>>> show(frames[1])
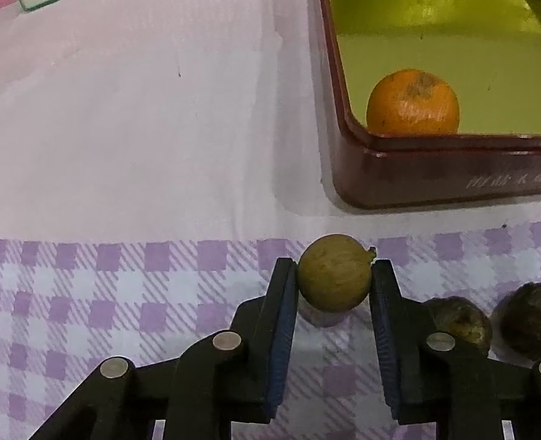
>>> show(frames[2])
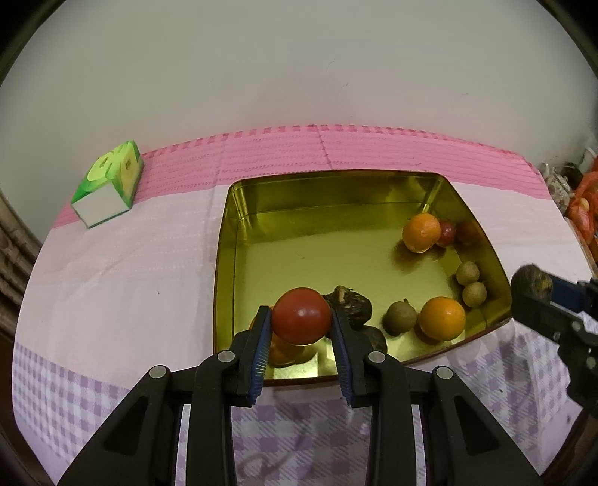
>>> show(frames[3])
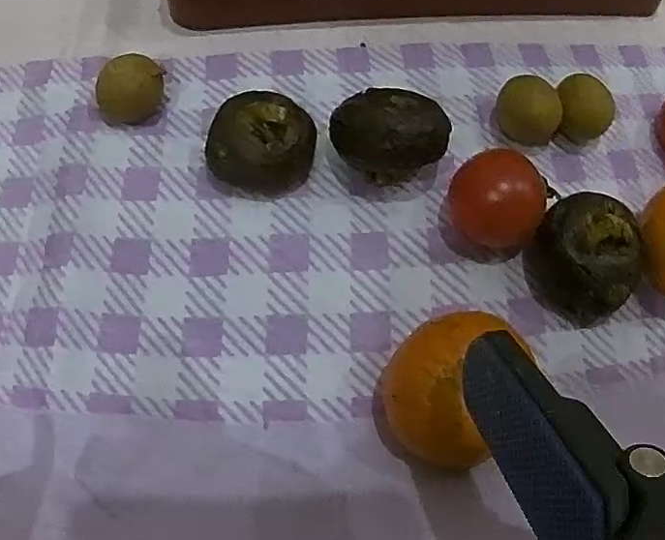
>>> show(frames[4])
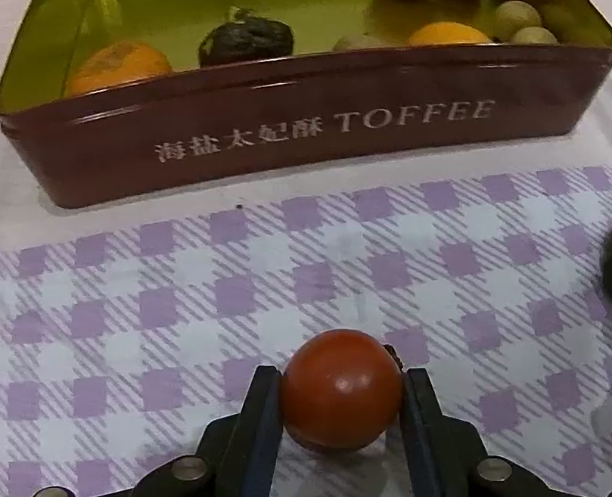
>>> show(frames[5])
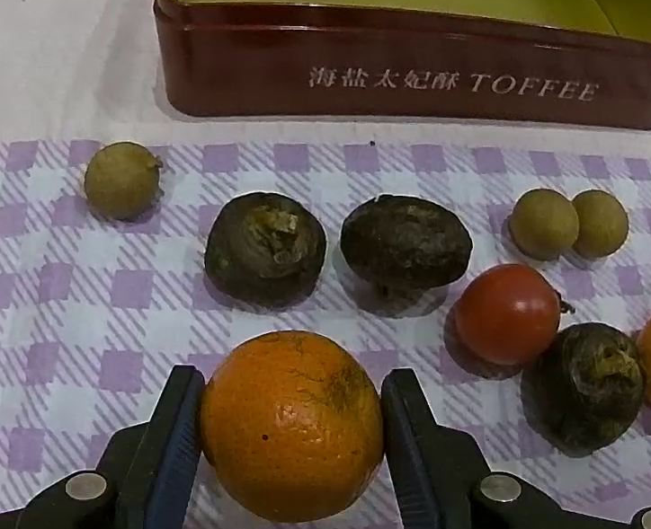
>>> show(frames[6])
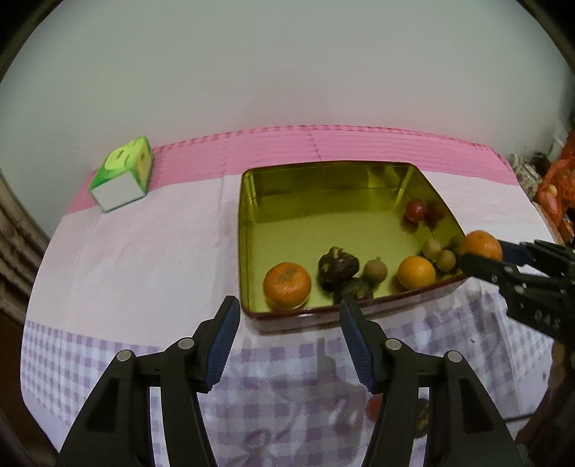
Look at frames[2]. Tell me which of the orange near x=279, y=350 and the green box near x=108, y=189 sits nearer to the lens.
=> The orange
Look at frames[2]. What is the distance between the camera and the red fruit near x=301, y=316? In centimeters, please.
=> About 10.7 cm
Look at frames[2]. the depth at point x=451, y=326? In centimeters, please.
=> About 14.0 cm
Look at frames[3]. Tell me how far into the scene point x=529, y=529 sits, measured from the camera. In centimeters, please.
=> About 15.2 cm
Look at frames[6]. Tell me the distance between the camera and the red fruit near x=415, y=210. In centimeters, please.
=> About 24.2 cm
